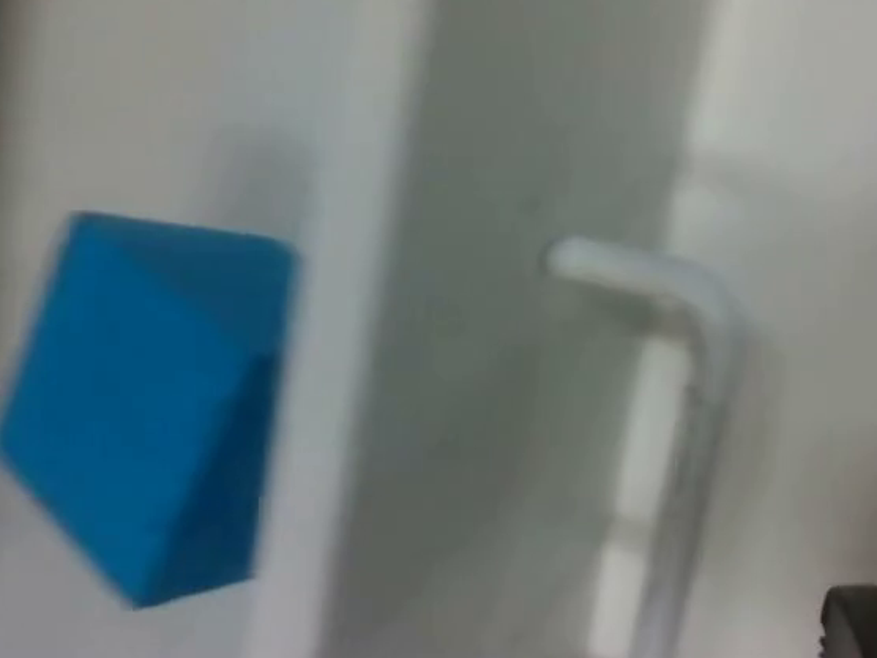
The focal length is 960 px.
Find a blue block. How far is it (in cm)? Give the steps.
Position in the image: (136, 426)
Edge pixels: (112, 582), (166, 225)
Span in pixels = sqrt((166 - 112)^2 + (582 - 225)^2) = 361 px
Real span: about 6.5 cm
Distance from the camera = focal length * real span / span in pixels = 960 * 6.5 / 361 = 17.3 cm
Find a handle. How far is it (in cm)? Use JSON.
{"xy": [672, 283], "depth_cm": 13.0}
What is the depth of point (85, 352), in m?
0.166
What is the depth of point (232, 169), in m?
0.215
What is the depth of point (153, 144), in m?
0.232
